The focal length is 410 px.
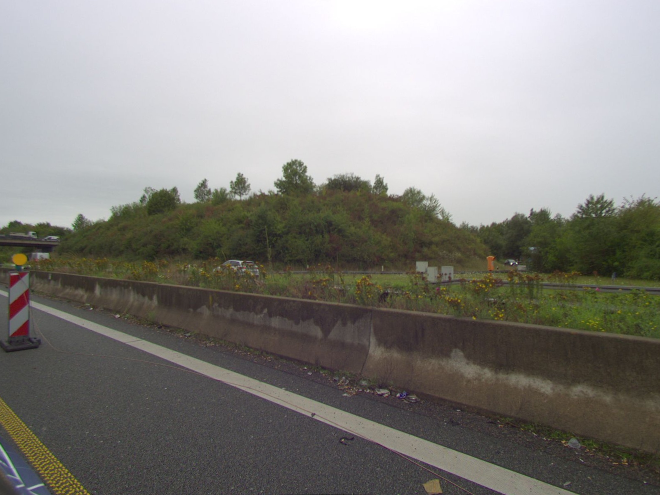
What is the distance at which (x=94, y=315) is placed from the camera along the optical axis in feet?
32.8

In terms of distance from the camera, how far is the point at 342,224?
5926 centimetres

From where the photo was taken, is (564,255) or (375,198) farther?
(375,198)

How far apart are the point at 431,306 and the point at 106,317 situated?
8052 mm

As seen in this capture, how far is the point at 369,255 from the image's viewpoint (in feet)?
188

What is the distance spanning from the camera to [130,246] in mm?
78471

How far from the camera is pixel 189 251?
63711 mm

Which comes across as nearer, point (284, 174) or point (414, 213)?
point (414, 213)

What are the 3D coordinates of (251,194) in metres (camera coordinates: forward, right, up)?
(79.58, -15.25, 9.94)

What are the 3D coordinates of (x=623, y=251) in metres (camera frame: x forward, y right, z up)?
(35.49, 25.21, -0.27)

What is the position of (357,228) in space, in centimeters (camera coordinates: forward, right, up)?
(6383, 422, 291)

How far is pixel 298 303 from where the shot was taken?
5.64 m

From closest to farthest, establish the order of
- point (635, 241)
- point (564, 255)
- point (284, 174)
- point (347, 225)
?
point (635, 241) < point (564, 255) < point (347, 225) < point (284, 174)

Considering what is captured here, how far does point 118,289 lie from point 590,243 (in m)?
38.7

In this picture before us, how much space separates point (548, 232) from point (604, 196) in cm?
953

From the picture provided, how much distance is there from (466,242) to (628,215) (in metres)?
38.9

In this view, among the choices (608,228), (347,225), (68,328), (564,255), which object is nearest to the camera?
(68,328)

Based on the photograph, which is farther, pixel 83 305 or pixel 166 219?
pixel 166 219

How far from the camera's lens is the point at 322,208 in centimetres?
6889

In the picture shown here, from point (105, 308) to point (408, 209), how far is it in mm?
68300

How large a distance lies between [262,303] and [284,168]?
73150 mm

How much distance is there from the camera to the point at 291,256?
58.0 metres

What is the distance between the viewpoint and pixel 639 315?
3.74m
